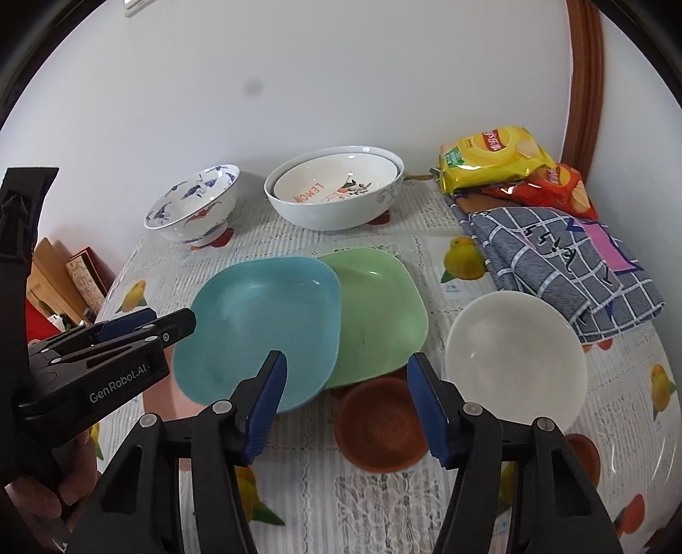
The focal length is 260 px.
<question>Give the depth of the brown saucer near (380,426) relative to the camera. Report lengths in cm.</question>
<answer>17.9</answer>
<question>Next, the distance between the spot at (134,310) and the brown saucer near (380,426). Report lengths in cm.</question>
<answer>38.3</answer>
<question>Compute the depth of the spot at (494,204) in camera coordinates. Report lengths in cm.</question>
<answer>34.4</answer>
<question>What's the distance to the spot at (134,310) from the camera position? Report lengths in cm.</question>
<answer>30.7</answer>
<question>Tell me how far into the scene the spot at (159,343) sits, measured from the camera. Report lengths in cm.</question>
<answer>9.4</answer>
<question>Estimate depth: the spot at (312,358). Report lengths in cm.</question>
<answer>18.4</answer>
<question>What's the camera's distance to the spot at (218,281)? Report lengths in cm.</question>
<answer>23.6</answer>
<question>The spot at (140,160) further away than the spot at (299,425)?</question>
<answer>yes</answer>
